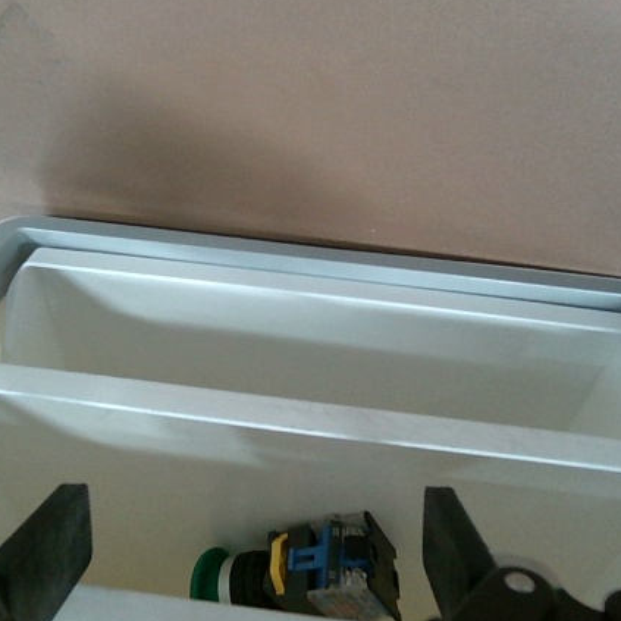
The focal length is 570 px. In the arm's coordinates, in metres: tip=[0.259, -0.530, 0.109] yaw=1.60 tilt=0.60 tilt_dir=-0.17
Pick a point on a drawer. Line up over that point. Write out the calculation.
Drawer: pixel (303, 429)
Going straight down, the gripper lands at: (270, 446)
Gap right in the picture ≈ 0.011 m
Gap up in the picture ≈ 0.011 m
Picture right, in the arm's axes = (cos(yaw), sin(yaw)) = (cos(1.60), sin(1.60)) = (-0.029, 1.000)
Picture up, in the arm's axes = (-sin(yaw), cos(yaw)) = (-1.000, -0.029)
Move = gap right × picture right + gap up × picture up = 0.011 × (-0.029, 1.000) + 0.011 × (-1.000, -0.029) = (-0.011, 0.011) m
Goal = tip + move = (0.259, -0.530) + (-0.011, 0.011) = (0.248, -0.519) m
Length of the move = √((-0.011)² + 0.011²) = 0.016 m
Lined up before moving (within 0.02 m)? 0.016 < 0.02, so yes
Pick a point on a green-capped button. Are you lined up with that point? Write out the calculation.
Green-capped button: pixel (309, 567)
Going straight down, the gripper lands at: (270, 446)
Gap right in the picture ≈ 0.014 m
Gap up in the picture ≈ -0.055 m
Picture right, in the arm's axes = (cos(yaw), sin(yaw)) = (cos(1.60), sin(1.60)) = (-0.029, 1.000)
Picture up, in the arm's axes = (-sin(yaw), cos(yaw)) = (-1.000, -0.029)
Move = gap right × picture right + gap up × picture up = 0.014 × (-0.029, 1.000) + (-0.055) × (-1.000, -0.029) = (0.055, 0.016) m
Goal = tip + move = (0.259, -0.530) + (0.055, 0.016) = (0.314, -0.514) m
Length of the move = √(0.055² + 0.016²) = 0.057 m
Lined up (within 0.02 m)? 0.057 ≥ 0.02, so no
